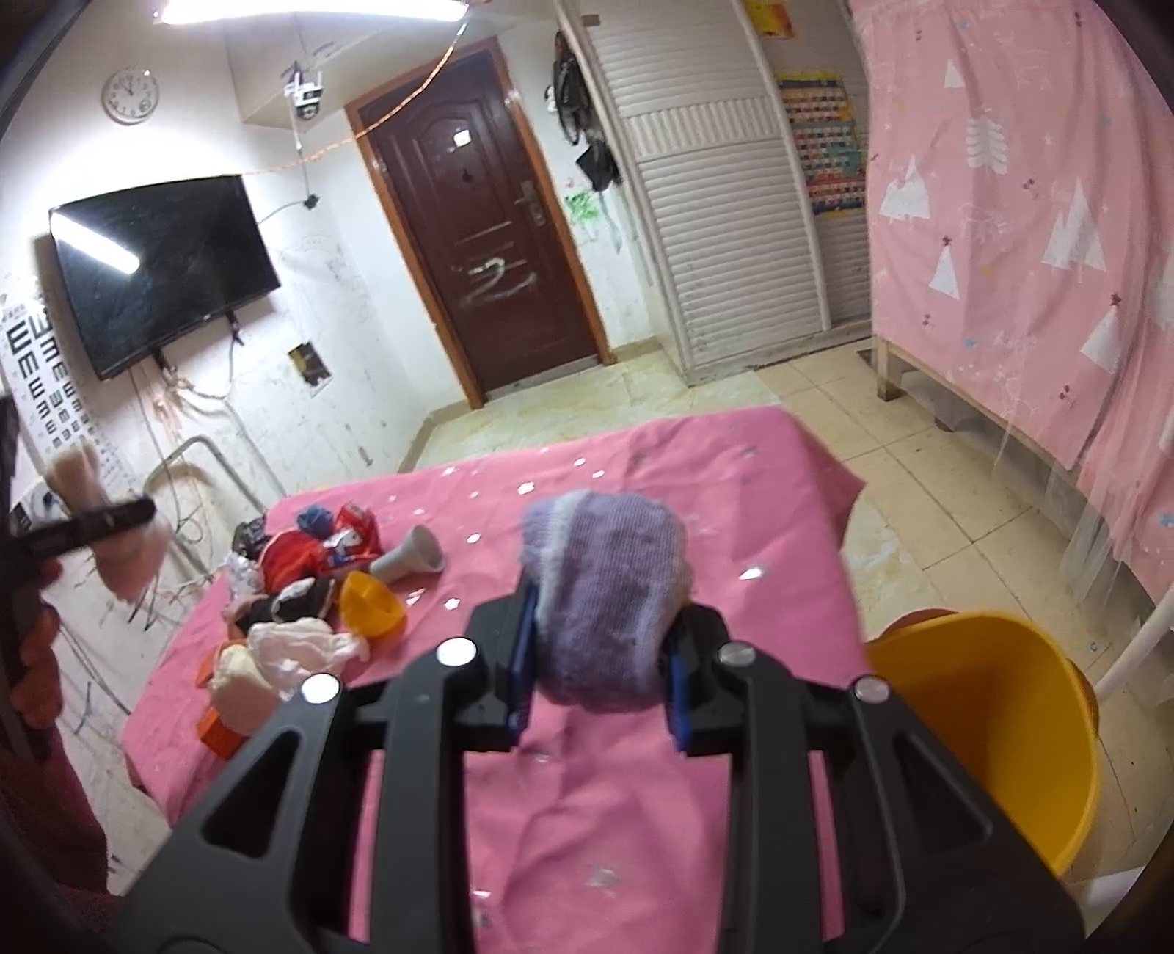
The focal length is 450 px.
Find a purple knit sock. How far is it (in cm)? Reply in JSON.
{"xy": [602, 602], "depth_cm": 9.6}
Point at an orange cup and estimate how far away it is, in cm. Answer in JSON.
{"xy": [371, 606], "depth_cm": 23.7}
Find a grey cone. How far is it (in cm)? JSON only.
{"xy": [412, 555], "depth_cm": 27.1}
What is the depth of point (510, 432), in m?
2.285
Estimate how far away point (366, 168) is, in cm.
190.5
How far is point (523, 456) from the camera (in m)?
0.372
